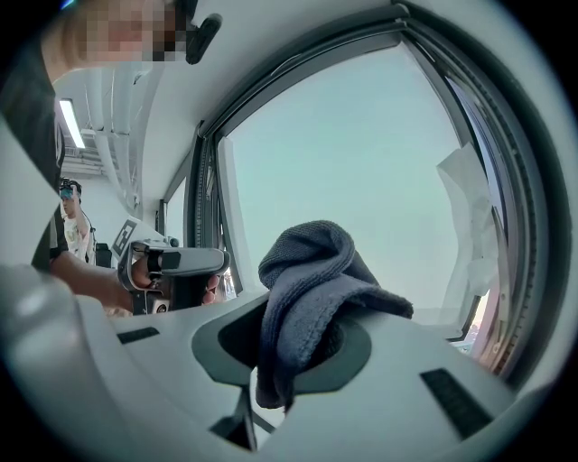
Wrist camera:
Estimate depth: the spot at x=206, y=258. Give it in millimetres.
About 135 mm from the camera.
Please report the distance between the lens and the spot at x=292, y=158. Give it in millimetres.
About 371 mm.
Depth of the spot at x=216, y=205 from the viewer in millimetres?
About 494 mm from the camera.
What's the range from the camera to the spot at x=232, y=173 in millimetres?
Around 510 mm.
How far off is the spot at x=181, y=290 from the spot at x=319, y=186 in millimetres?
Approximately 351 mm.
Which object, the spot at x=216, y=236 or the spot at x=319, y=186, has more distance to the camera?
The more distant is the spot at x=216, y=236.
